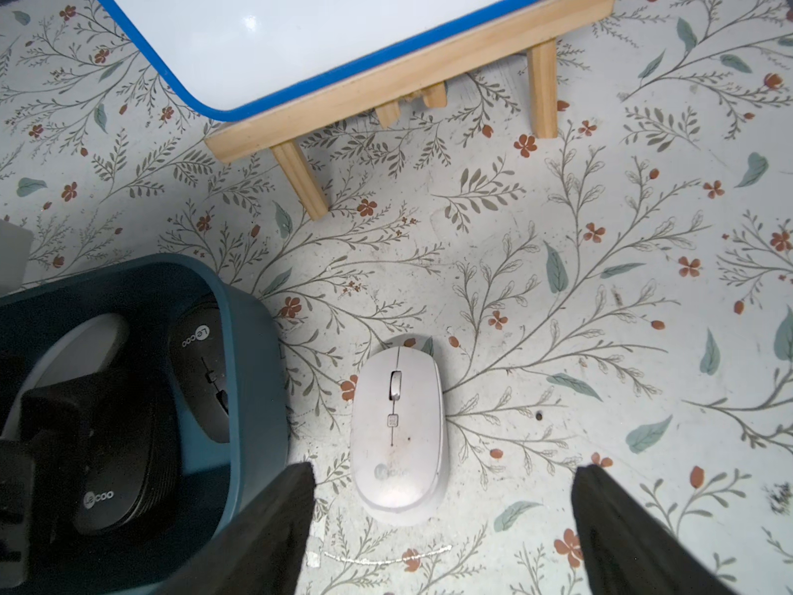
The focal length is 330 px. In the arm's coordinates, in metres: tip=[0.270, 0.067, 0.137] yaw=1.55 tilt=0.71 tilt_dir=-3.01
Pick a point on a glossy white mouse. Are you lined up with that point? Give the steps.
Glossy white mouse: pixel (399, 430)
Spot straight below the gripper: (473, 423)
Offset right in the picture ≈ -0.042 m
Offset up in the picture ≈ -0.002 m
Picture right, in the arm's axes = (cos(yaw), sin(yaw)) = (cos(1.55), sin(1.55)) = (0.021, 1.000)
Picture up, in the arm's axes = (-sin(yaw), cos(yaw)) = (-1.000, 0.021)
Move = offset right * picture right + offset up * picture up = -0.042 * (0.021, 1.000) + (-0.002) * (-1.000, 0.021) = (0.001, -0.042) m
New position = tip + move = (0.270, 0.067) + (0.001, -0.042) = (0.271, 0.025) m
Length of the move = sqrt(0.001^2 + (-0.042)^2) = 0.042 m
Lined up (within 0.02 m)? 0.042 >= 0.02, so no
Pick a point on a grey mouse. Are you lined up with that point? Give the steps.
Grey mouse: pixel (198, 358)
Spot straight below the gripper: (473, 423)
Offset right in the picture ≈ -0.176 m
Offset up in the picture ≈ 0.037 m
Picture right, in the arm's axes = (cos(yaw), sin(yaw)) = (cos(1.55), sin(1.55)) = (0.021, 1.000)
Picture up, in the arm's axes = (-sin(yaw), cos(yaw)) = (-1.000, 0.021)
Move = offset right * picture right + offset up * picture up = -0.176 * (0.021, 1.000) + 0.037 * (-1.000, 0.021) = (-0.041, -0.175) m
New position = tip + move = (0.270, 0.067) + (-0.041, -0.175) = (0.229, -0.108) m
Length of the move = sqrt((-0.041)^2 + (-0.175)^2) = 0.180 m
Lined up (within 0.02 m)? 0.180 >= 0.02, so no
